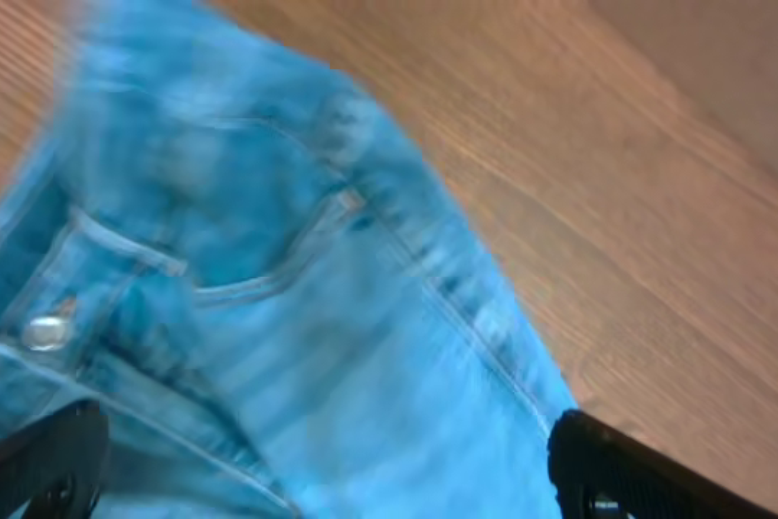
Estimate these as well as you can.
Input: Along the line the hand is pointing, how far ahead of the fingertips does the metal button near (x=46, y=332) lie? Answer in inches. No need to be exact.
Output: 5 in
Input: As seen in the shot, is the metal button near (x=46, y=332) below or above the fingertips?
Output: above
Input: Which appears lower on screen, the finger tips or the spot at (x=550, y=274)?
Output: the finger tips
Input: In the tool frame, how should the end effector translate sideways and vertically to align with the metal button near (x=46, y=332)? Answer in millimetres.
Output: left: 142 mm, then down: 63 mm
